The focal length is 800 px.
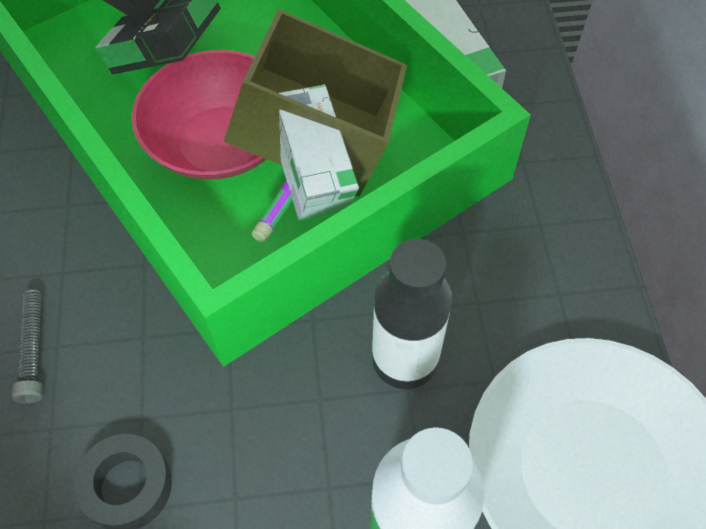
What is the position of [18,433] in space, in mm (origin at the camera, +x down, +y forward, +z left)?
(109, 516, 215)

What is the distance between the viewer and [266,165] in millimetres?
618

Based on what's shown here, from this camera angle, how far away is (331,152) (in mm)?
515

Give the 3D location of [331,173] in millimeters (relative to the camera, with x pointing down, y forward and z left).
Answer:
(-58, 510, 14)

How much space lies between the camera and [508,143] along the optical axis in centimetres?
56.1

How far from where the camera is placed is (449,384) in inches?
20.93

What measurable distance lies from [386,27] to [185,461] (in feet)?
1.166

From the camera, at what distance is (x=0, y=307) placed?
1.841 ft

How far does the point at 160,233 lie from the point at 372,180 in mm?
179

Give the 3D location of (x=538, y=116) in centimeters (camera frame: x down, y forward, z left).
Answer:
(-12.0, 64.5, -14.9)

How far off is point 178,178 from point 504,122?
9.75 inches

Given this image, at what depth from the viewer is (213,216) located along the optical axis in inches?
23.41

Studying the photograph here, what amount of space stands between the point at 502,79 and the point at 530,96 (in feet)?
0.126

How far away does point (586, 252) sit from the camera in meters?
0.582

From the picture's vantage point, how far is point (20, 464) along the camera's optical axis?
50.6 centimetres

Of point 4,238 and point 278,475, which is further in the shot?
point 4,238

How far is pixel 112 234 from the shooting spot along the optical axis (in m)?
0.591

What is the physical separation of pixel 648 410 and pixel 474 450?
0.394ft

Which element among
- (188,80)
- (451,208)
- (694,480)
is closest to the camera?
(694,480)

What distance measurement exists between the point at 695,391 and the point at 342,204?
25.5 centimetres

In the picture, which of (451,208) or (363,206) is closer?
(363,206)

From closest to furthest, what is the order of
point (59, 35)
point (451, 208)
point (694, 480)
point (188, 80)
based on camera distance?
point (694, 480) < point (451, 208) < point (188, 80) < point (59, 35)
